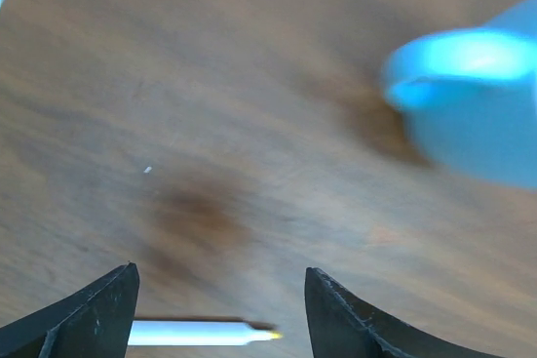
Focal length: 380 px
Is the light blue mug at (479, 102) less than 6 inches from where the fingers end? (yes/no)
yes

